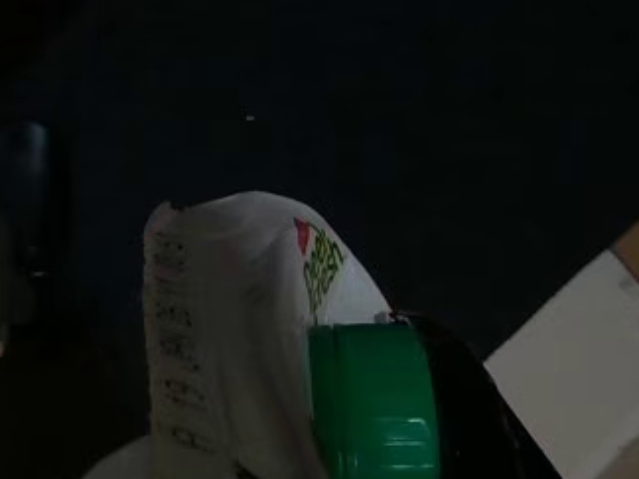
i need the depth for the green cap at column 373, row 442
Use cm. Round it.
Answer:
7 cm
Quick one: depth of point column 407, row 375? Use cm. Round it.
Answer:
8 cm
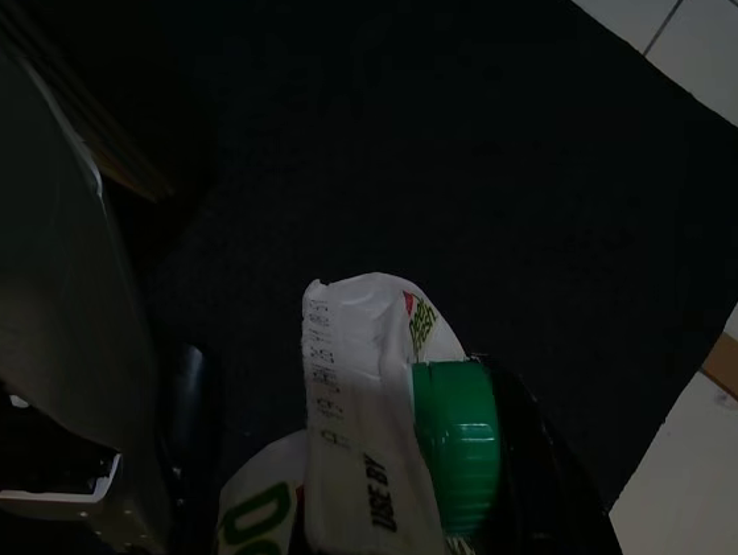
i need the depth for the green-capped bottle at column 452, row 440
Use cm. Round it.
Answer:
7 cm
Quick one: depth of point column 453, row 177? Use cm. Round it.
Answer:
56 cm
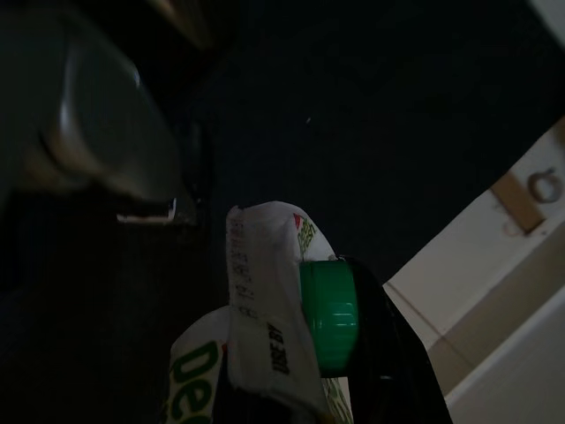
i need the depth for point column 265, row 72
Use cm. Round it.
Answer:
55 cm
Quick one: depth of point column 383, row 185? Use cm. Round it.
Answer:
60 cm
